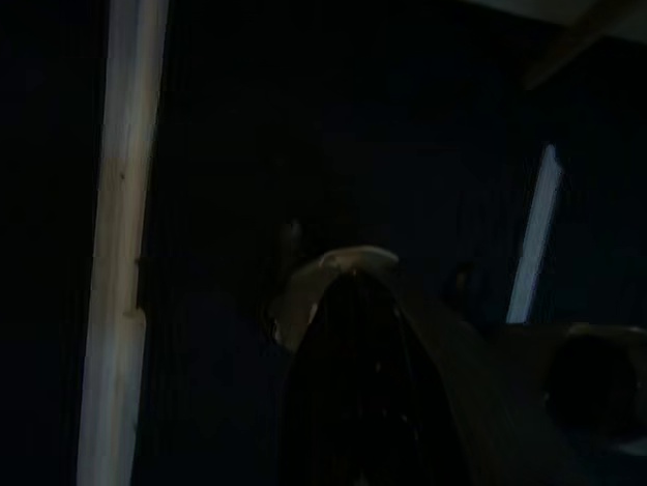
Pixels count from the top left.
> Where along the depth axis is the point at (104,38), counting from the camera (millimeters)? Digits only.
612
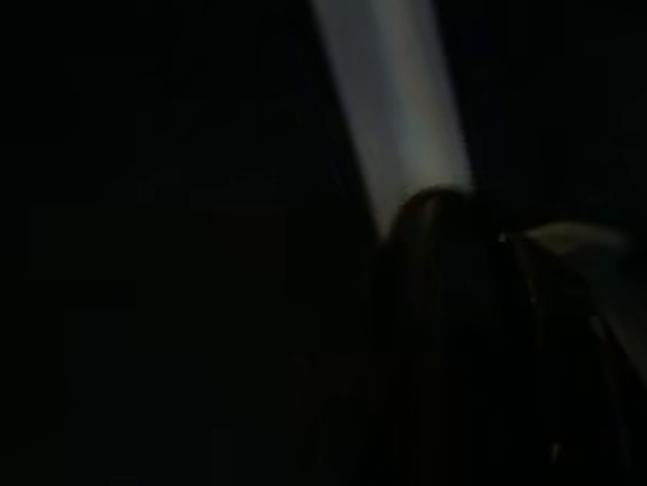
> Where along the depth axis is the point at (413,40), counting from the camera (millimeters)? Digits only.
649
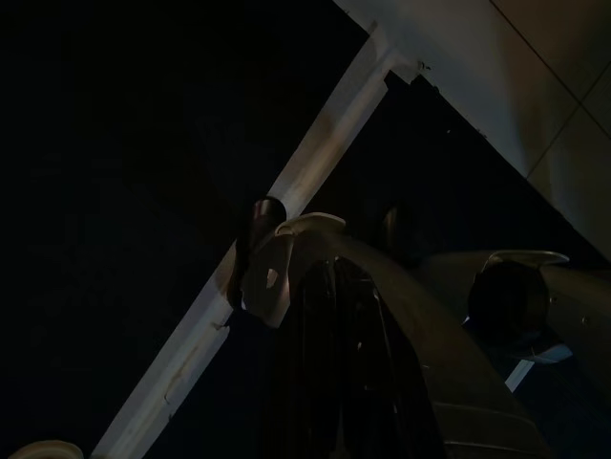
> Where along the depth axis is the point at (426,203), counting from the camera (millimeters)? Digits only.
756
